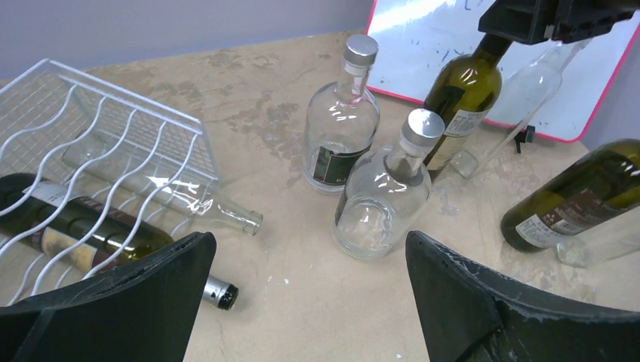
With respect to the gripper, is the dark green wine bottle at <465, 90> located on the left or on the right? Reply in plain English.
The dark green wine bottle at <465, 90>? right.
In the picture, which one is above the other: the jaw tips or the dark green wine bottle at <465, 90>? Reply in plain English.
In the picture, the dark green wine bottle at <465, 90> is above the jaw tips.
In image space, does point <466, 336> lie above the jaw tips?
No.
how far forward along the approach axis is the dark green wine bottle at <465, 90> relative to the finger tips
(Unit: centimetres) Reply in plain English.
Approx. 23.8 cm.
